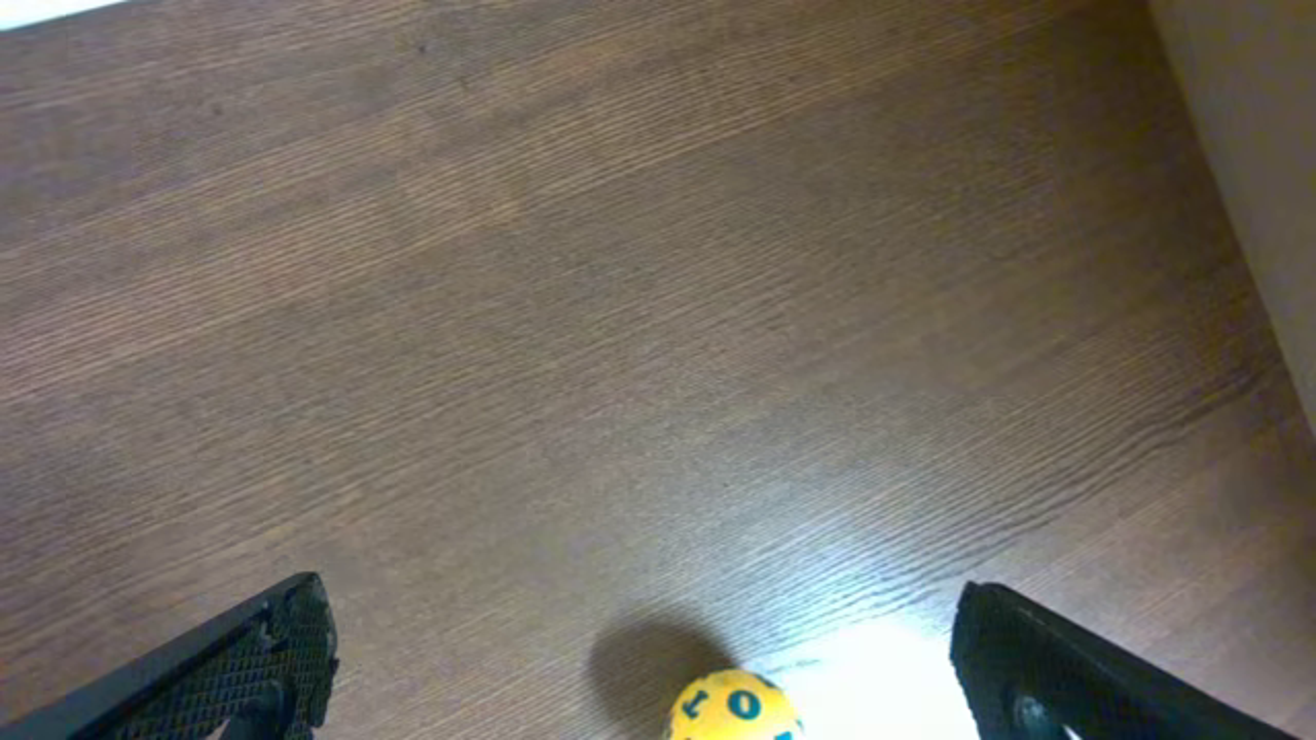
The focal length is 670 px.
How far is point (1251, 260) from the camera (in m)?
0.43
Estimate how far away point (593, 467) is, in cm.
32.9
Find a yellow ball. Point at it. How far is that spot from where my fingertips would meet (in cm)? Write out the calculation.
Where the fingertips would meet: pixel (650, 612), depth ≈ 9.5 cm
Yellow ball: pixel (733, 708), depth ≈ 29.9 cm
Ahead = object depth - fingertip depth = 29.9 - 9.5 = 20.4 cm
Right of the fingertips ≈ 3.7 cm
Down from the fingertips ≈ 11.9 cm
Straight-line distance = √(ahead² + right² + down²) = √(20.4² + 3.7² + 11.9²) = 23.9 cm
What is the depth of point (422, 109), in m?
0.32
